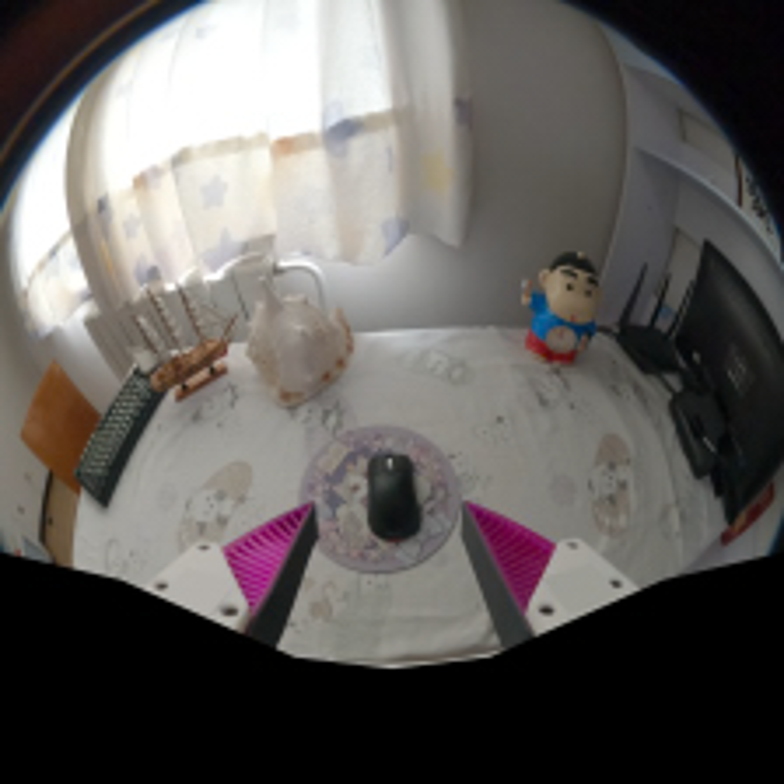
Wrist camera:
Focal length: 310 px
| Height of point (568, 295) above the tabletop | 167 millimeters |
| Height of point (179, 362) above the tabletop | 83 millimeters |
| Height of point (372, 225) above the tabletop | 196 millimeters |
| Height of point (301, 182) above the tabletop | 298 millimeters |
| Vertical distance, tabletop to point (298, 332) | 127 millimeters |
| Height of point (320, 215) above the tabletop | 212 millimeters |
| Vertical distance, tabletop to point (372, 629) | 0 millimeters |
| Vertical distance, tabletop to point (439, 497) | 0 millimeters |
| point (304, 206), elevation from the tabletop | 239 millimeters |
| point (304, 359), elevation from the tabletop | 78 millimeters |
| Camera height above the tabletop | 404 millimeters |
